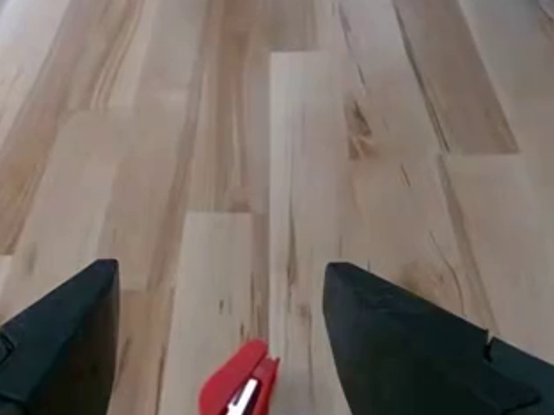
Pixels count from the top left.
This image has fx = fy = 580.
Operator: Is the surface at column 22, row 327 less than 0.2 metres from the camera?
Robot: yes
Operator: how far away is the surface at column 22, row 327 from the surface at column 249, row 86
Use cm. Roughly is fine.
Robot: approx. 32 centimetres
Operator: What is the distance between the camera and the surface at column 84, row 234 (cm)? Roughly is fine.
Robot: approx. 29 centimetres
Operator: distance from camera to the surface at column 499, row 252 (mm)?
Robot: approx. 293 millimetres
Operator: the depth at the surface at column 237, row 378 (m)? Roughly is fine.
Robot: approx. 0.23 metres
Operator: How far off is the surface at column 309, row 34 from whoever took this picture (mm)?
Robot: approx. 420 millimetres
